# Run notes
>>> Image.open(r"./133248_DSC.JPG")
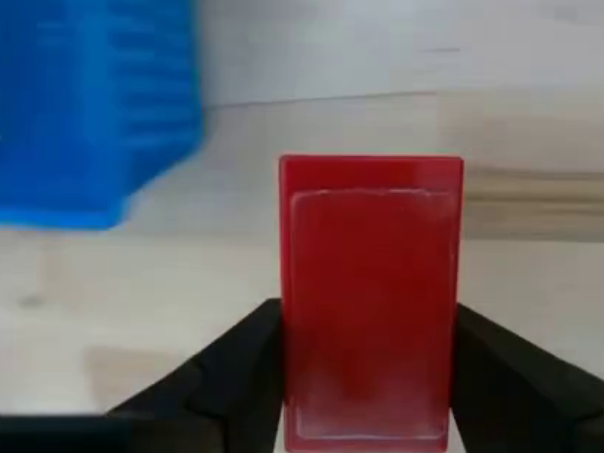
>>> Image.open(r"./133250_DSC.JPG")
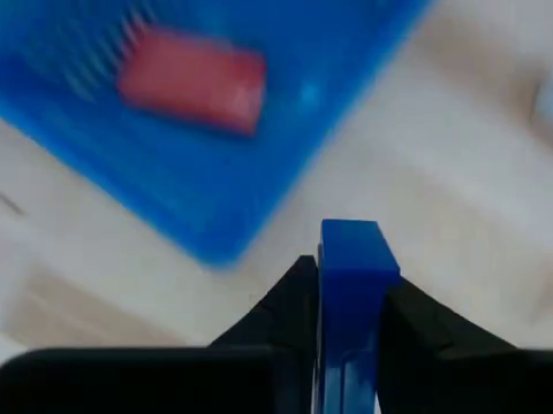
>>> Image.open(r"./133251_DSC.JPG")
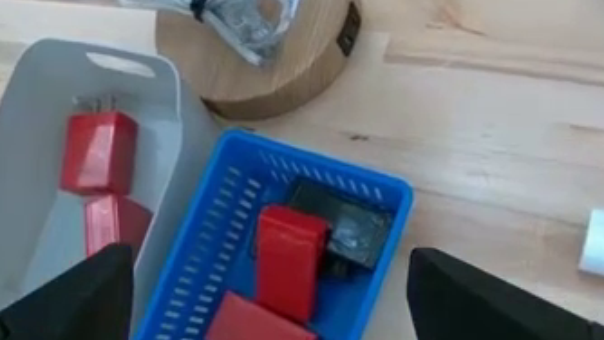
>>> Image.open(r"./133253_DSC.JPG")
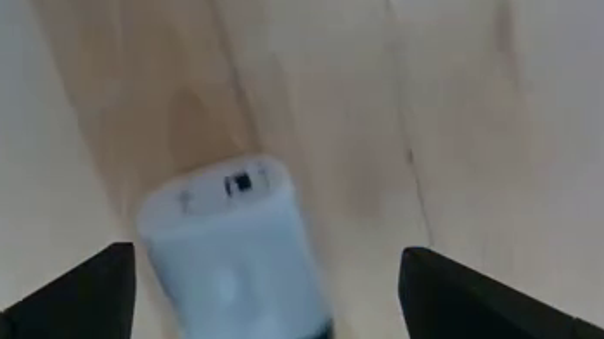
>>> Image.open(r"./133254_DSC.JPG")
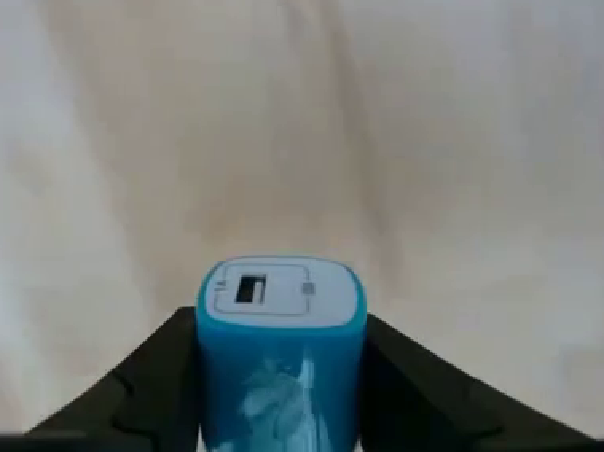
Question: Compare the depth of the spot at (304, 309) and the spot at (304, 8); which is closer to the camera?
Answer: the spot at (304, 309)

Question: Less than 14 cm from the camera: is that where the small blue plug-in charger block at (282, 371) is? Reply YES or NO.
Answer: YES

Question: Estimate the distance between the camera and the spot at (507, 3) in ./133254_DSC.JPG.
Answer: 12.4 cm

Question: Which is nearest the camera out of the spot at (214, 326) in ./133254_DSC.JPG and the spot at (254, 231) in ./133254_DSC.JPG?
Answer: the spot at (214, 326) in ./133254_DSC.JPG

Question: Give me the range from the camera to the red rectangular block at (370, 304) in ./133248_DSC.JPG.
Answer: 8.8 cm

